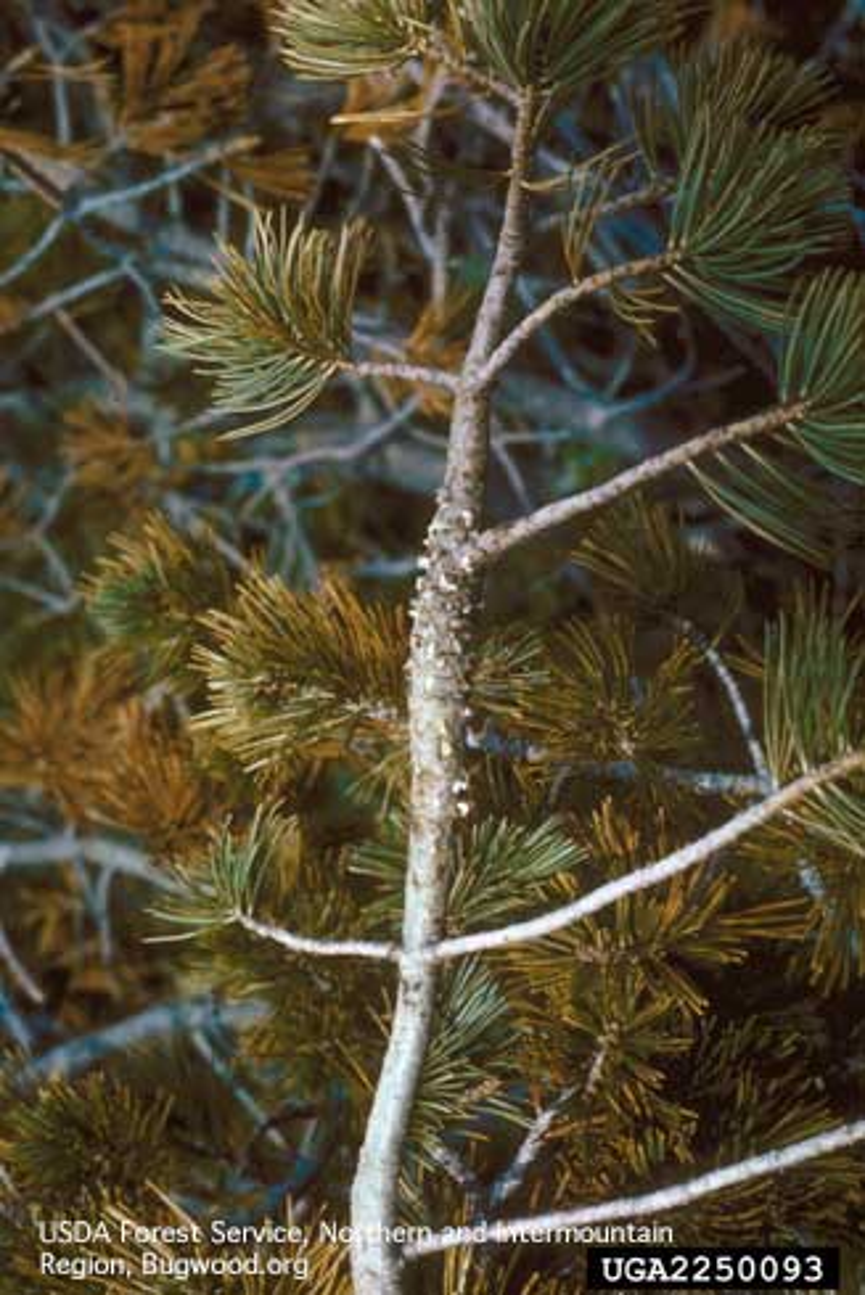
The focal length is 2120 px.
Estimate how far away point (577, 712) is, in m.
0.867
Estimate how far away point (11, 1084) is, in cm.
98.7
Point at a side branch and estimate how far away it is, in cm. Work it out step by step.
Position in the image: (628, 482)
Opposite edges: (469, 556), (802, 403)
Apparent size = sqrt((802 - 469)^2 + (556 - 403)^2) = 366 px
Physical size ≈ 13.0 cm
Distance = focal length * physical size / apparent size = 2120 * 13.0 / 366 = 75.3 cm
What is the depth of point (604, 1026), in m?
0.839
